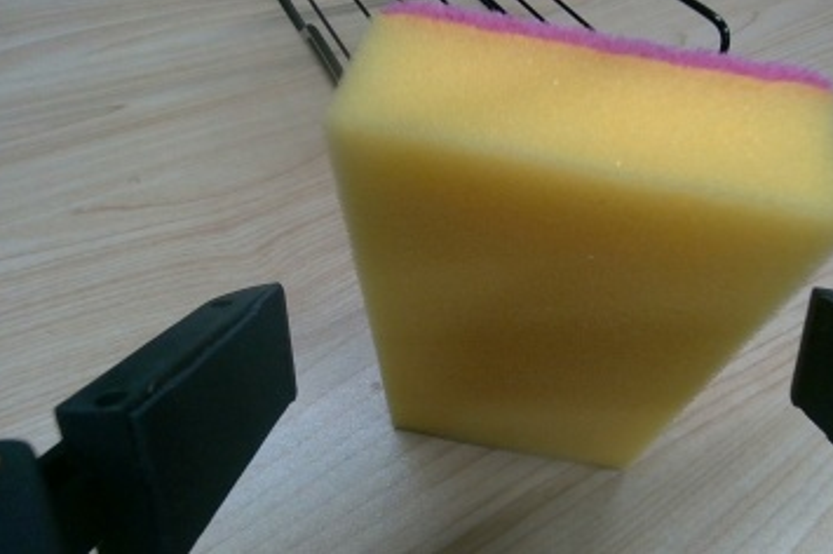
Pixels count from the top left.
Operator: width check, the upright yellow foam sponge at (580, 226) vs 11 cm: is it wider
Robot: no
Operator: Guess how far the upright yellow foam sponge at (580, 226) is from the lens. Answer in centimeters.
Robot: 7.2 cm
